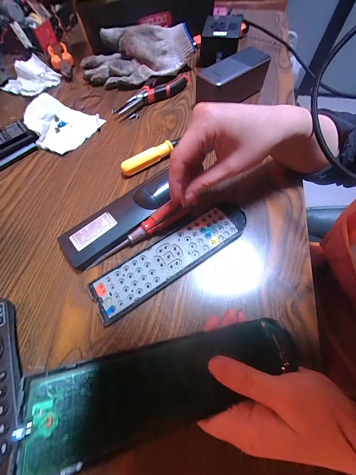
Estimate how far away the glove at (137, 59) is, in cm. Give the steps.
Opposite edges: (80, 62), (194, 52)
True size ≈ 23.2 cm
Size in the image = √((194 − 80)² + (62 − 52)²) = 114 px
Focal length ≈ 190 px
Distance = focal length × true size / size in the image = 190 × 23.2 / 114 = 38.7 cm
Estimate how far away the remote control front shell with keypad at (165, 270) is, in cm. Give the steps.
Opposite edges: (98, 306), (244, 212)
True size ≈ 20.3 cm
Size in the image = √((244 − 98)² + (306 − 212)²) = 174 px
Distance = focal length × true size / size in the image = 190 × 20.3 / 174 = 22.2 cm
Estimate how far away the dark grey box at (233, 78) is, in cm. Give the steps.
Opposite edges: (195, 98), (270, 62)
True size ≈ 14.8 cm
Size in the image = √((270 − 195)² + (98 − 62)²) = 83 px
Distance = focal length × true size / size in the image = 190 × 14.8 / 83 = 33.9 cm
